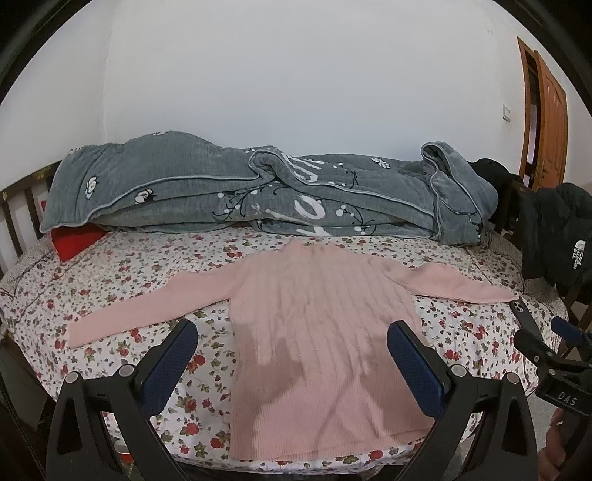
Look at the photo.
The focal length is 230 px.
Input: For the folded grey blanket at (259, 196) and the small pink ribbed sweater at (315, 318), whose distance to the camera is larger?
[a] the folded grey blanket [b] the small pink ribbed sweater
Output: a
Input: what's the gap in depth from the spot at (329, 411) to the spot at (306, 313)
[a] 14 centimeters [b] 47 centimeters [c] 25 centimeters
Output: a
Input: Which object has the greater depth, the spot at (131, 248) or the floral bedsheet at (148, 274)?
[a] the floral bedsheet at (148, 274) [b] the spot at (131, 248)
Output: b
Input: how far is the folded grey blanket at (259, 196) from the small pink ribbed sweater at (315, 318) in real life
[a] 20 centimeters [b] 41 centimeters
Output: b
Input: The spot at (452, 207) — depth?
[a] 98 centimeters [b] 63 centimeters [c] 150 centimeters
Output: b
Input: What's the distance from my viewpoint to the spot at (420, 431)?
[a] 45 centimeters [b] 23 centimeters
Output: b
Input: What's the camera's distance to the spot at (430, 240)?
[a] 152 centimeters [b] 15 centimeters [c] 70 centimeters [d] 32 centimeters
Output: c
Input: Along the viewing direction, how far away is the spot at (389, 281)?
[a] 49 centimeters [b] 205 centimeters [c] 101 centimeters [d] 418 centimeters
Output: a
